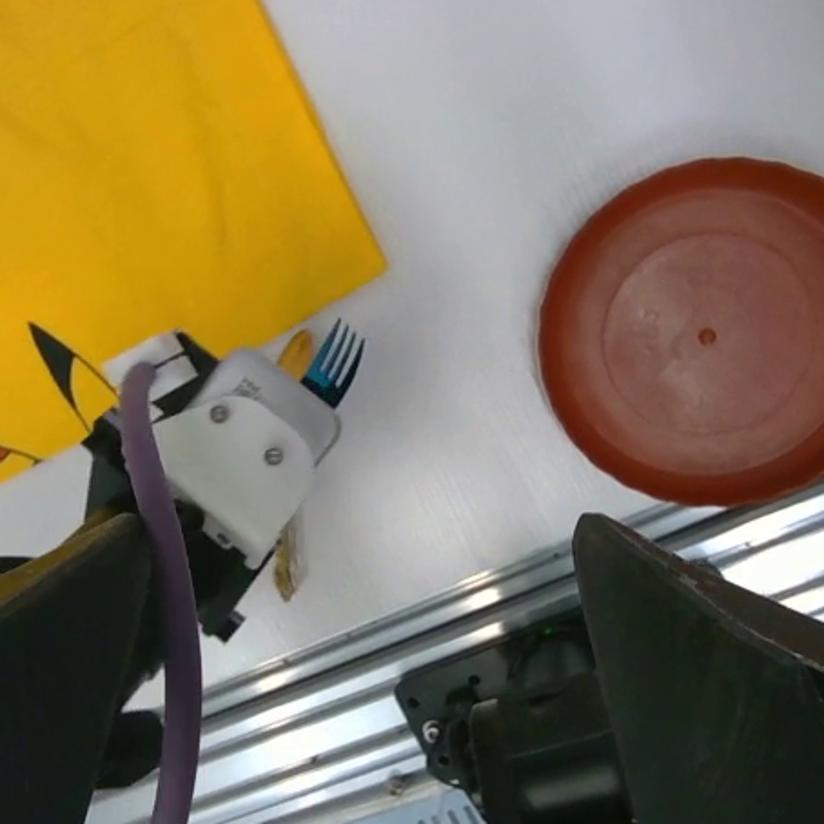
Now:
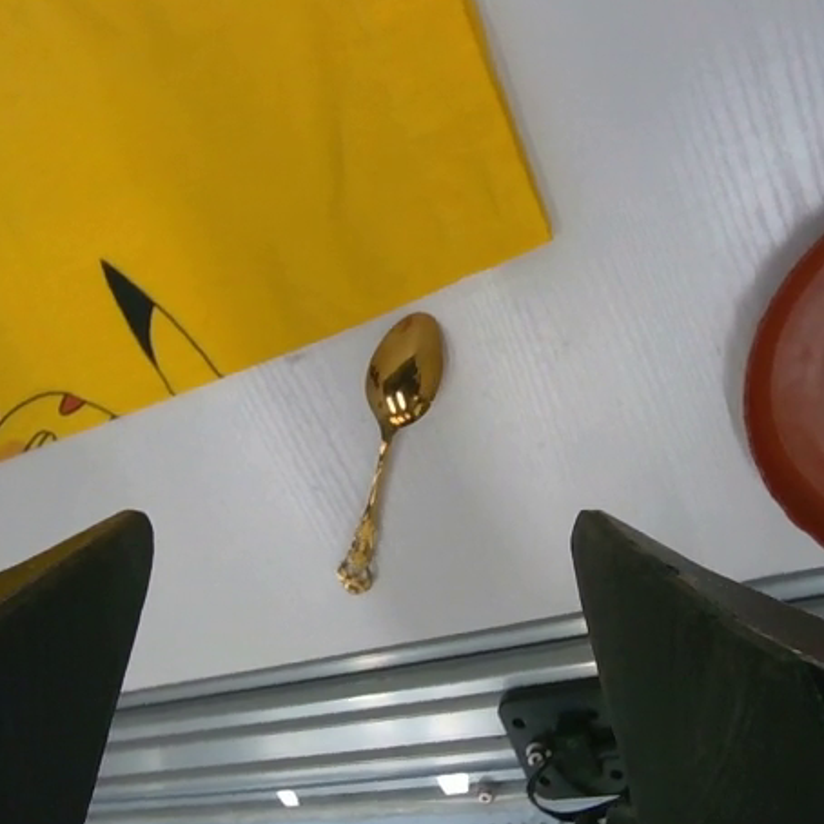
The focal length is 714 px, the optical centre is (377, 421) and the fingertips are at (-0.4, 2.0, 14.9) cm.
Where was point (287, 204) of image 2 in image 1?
[183, 261]
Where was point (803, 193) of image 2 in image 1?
[557, 220]
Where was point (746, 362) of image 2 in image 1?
[542, 347]
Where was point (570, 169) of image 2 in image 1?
[393, 217]
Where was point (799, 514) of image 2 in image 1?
[606, 466]
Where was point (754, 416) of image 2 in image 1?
[557, 395]
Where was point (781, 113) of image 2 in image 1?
[533, 167]
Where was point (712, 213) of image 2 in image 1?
[497, 240]
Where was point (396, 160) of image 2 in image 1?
[265, 220]
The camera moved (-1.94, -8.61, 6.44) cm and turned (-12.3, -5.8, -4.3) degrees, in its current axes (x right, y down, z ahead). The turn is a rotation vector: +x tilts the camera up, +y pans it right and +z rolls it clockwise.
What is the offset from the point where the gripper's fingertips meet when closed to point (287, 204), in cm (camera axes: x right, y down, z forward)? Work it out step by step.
In image 1: (183, 261)
Lens distortion: small
Corrected for the turn = (183, 261) rotated by (12.3, 5.8, 4.3) degrees = (266, 82)
Disparity in y = 82 − 204 = -122 px
Pixels from centre = 82 − 421 = -339 px
Depth = (focal length × move down − pixels from centre × move ahead) / disparity = (714 × (-8.61) − (-339) × 6.44) / (-122) = (-6147.54 − (-2183.16)) / (-122) = -3964.38 / (-122) = 32.5 cm
Right of the camera = (x − centre x) × depth / focal length = (287 − 377) × 32.5 / 714 = -4.1 cm
Down from the camera = (y − centre y) × depth / focal length = (204 − 421) × 32.5 / 714 = -9.9 cm
Offset = (right, down, depth) − fingertips = (-4.1, -9.9, 32.5) − (-0.4, 2.0, 14.9) = (-3.7, -11.9, 17.6) cm
Is that point where the fingertips would close? no
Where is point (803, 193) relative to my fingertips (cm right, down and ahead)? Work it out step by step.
In image 1: (557, 220)
Lens distortion: small
Corrected for the turn = (557, 220) rotated by (12.3, 5.8, 4.3) degrees = (680, 50)
Disparity in y = 50 − 193 = -143 px
Pixels from centre = 50 − 421 = -371 px
Depth = (focal length × move down − pixels from centre × move ahead) / disparity = (714 × (-8.61) − (-371) × 6.44) / (-143) = (-6147.54 − (-2389.24)) / (-143) = -3758.3 / (-143) = 26.3 cm
Right of the camera ≈ 15.9 cm
Down from the camera ≈ -8.5 cm
Offset = (right, down, depth) − fingertips = (15.9, -8.5, 26.3) − (-0.4, 2.0, 14.9) = (16.3, -10.5, 11.4) cm
Is that point where the fingertips would close? no
